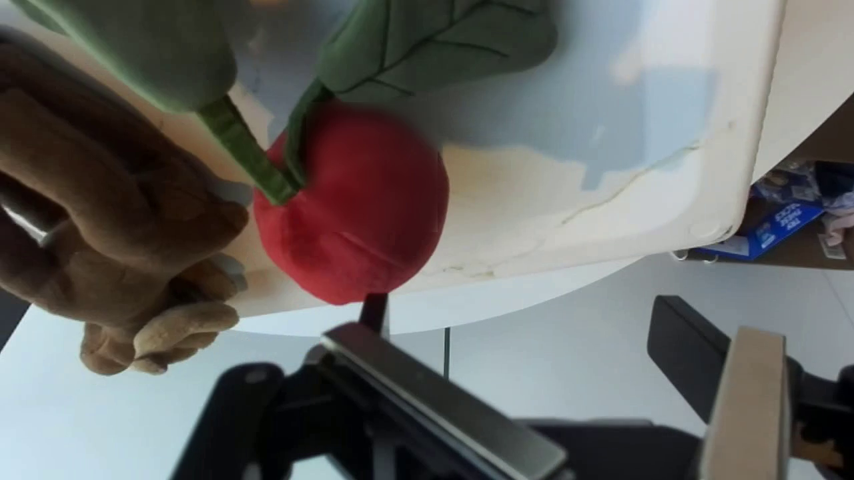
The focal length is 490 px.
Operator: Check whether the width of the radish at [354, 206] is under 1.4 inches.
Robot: No.
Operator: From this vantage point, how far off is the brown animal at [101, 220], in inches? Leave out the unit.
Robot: 7.4
